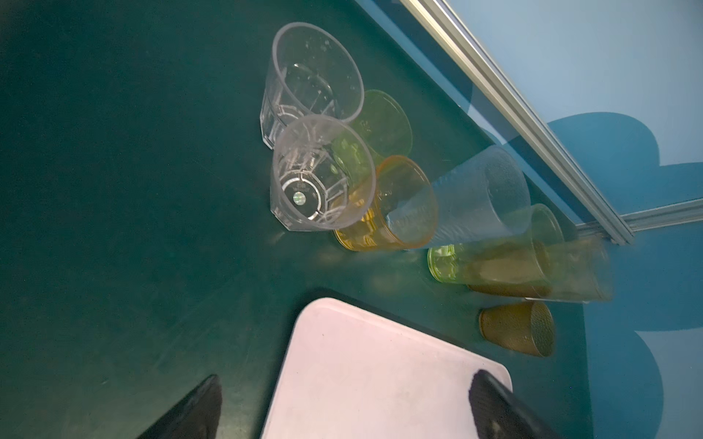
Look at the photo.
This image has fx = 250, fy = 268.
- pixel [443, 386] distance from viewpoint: 33 centimetres
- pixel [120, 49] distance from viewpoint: 21 centimetres
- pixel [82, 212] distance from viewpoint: 18 centimetres
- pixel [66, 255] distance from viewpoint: 17 centimetres
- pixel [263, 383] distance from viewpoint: 22 centimetres
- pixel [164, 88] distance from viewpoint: 22 centimetres
